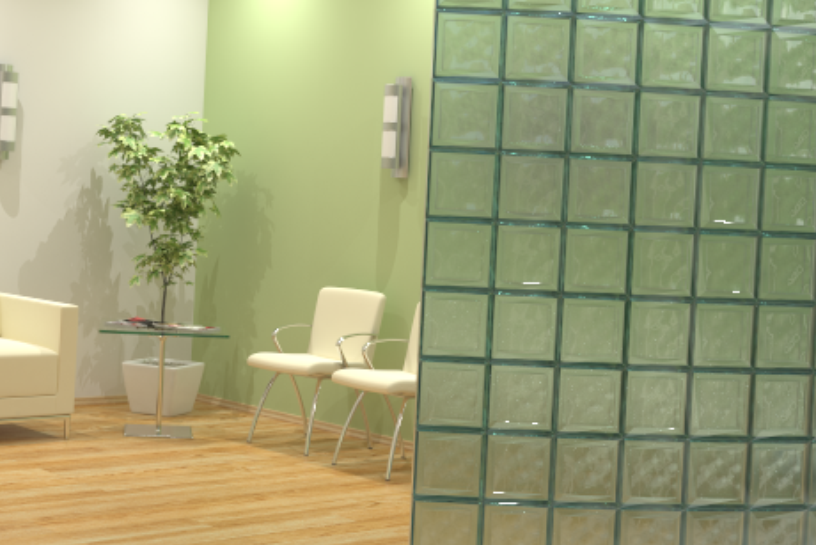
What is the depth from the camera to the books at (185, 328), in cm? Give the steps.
Edges: (154, 328), (218, 329)
Physical size parallel to the image plane ≈ 36.8 cm
Apparent size = √((218 - 154)² + (329 - 328)²) = 64 px
Focal length ≈ 1570 px
Depth = focal length × physical size / apparent size = 1570 × 36.8 / 64 = 902.7 cm
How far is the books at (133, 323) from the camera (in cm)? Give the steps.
Edges: (105, 323), (166, 324)
Physical size parallel to the image plane ≈ 35.6 cm
Apparent size = √((166 - 105)² + (324 - 323)²) = 61 px
Depth = focal length × physical size / apparent size = 1570 × 35.6 / 61 = 916.3 cm
